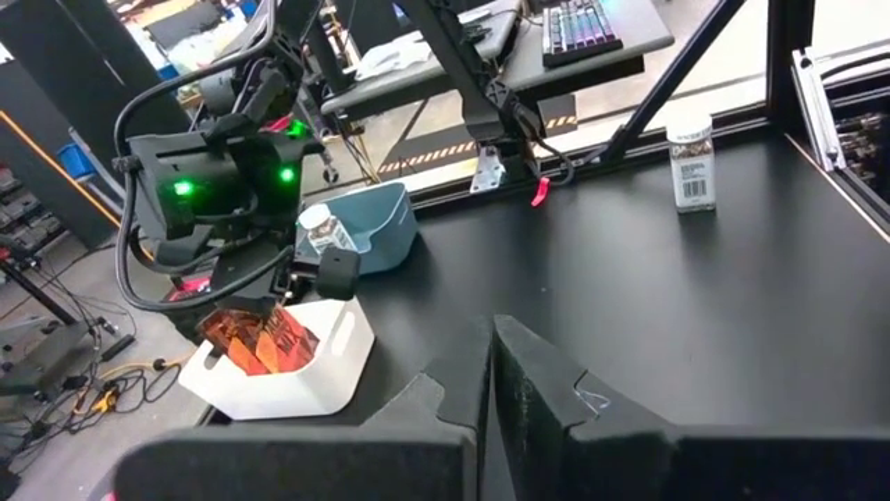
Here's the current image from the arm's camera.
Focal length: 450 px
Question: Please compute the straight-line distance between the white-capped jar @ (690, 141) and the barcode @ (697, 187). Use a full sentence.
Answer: The barcode @ (697, 187) lies at a distance from the white-capped jar @ (690, 141) of about 5.8 cm.

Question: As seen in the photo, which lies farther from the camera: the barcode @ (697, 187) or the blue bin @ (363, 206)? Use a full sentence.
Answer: Of the barcode @ (697, 187) and the blue bin @ (363, 206), the one sitting further away is the blue bin.

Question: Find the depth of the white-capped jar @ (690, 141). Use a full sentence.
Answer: The range from the camera to the white-capped jar @ (690, 141) is 49.2 cm.

